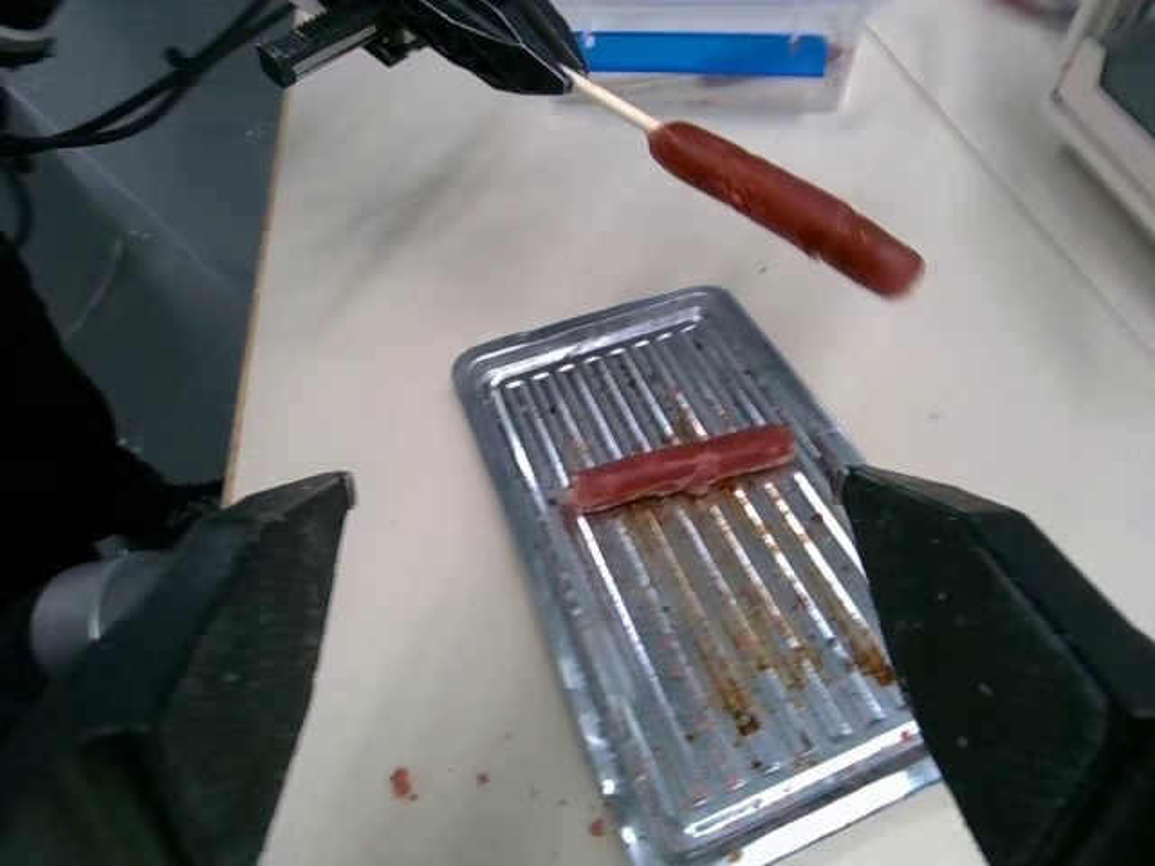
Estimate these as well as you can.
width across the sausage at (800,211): 1.7 cm
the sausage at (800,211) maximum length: 10.1 cm
